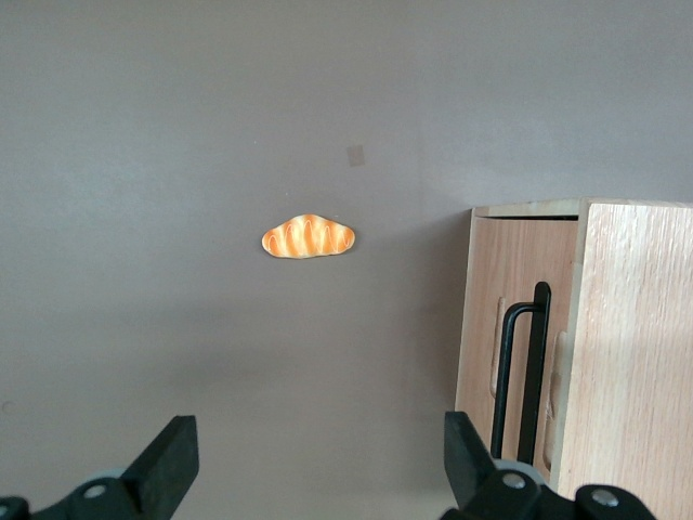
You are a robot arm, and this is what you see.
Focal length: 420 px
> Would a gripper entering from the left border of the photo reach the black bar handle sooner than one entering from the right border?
No
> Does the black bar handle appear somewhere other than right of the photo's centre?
No
